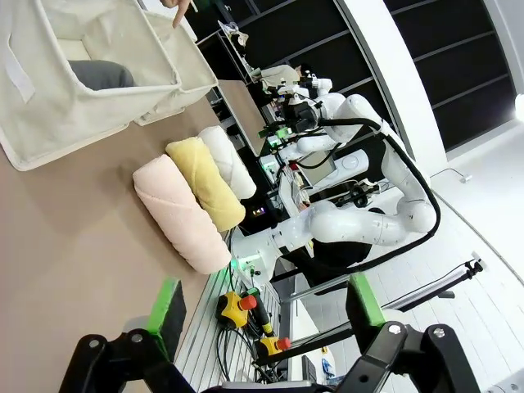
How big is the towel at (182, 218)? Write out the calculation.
Actual span ≈ 20.9 cm
Opposite edges: (146, 165), (217, 270)
Apparent span = sqrt((217 - 146)^2 + (270 - 165)^2) = 127 px
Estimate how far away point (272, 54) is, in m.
4.234
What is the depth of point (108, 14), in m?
0.408
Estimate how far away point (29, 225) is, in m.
0.246
